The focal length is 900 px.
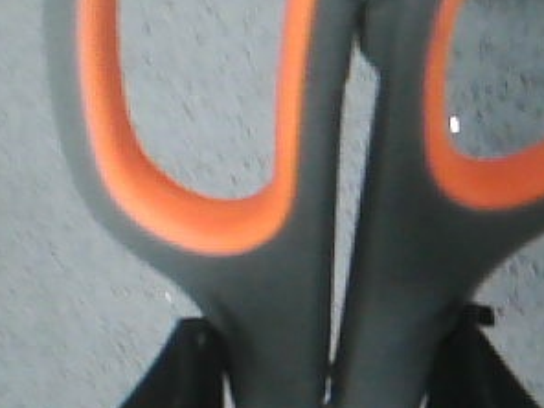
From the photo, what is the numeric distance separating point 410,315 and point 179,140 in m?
0.313

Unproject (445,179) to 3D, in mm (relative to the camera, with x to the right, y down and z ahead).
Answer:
(20, -3, 103)

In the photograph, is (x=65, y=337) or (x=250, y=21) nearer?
(x=250, y=21)

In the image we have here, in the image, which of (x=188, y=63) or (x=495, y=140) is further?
(x=188, y=63)

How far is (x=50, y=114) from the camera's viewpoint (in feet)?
1.503

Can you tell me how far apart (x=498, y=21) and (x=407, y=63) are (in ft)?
0.826

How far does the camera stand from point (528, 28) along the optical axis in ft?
1.064

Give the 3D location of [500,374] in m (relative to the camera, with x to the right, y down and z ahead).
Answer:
(0.025, 0.018, 0.098)

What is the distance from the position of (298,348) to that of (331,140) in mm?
27

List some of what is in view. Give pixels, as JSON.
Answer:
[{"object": "scissors", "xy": [350, 96]}]

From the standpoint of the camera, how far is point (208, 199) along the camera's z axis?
113 millimetres

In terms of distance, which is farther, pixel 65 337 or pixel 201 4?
pixel 65 337

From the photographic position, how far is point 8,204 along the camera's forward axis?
475 millimetres

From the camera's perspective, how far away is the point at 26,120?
467mm

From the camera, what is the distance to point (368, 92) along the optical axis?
356mm

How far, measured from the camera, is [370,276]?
110 mm

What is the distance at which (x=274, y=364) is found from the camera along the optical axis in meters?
0.115
